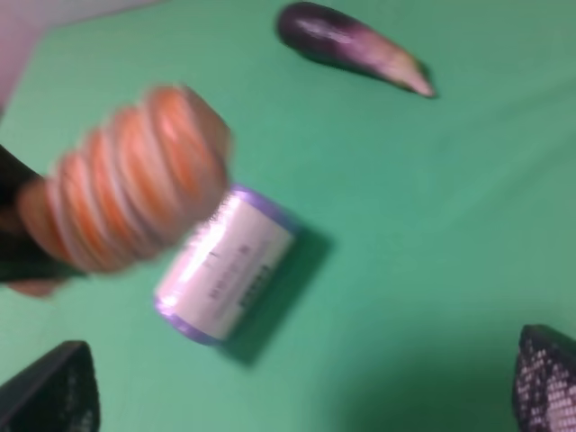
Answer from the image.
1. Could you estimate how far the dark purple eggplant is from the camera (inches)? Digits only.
18
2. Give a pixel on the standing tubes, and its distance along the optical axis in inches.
not in the image
